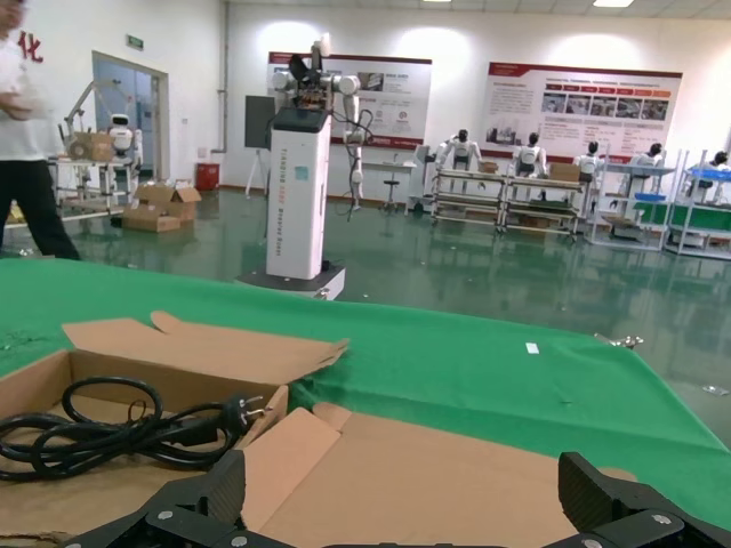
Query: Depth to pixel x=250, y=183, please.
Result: approximately 682.3 centimetres
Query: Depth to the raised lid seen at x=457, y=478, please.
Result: approximately 39.0 centimetres
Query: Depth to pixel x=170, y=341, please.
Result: approximately 58.6 centimetres
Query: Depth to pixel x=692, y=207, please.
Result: approximately 496.5 centimetres
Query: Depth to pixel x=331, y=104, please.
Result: approximately 258.1 centimetres
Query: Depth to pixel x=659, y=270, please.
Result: approximately 456.2 centimetres
